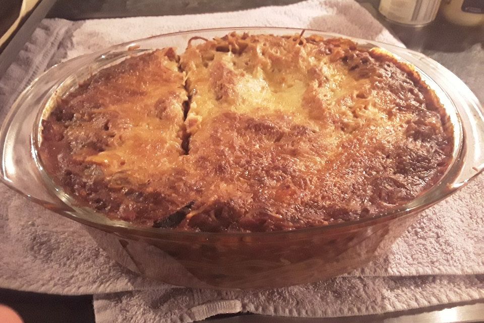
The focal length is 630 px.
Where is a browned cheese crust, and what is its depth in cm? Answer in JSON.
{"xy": [248, 136], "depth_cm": 38.9}
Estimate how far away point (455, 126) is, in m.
0.395
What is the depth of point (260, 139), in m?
0.388
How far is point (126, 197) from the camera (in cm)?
35.7
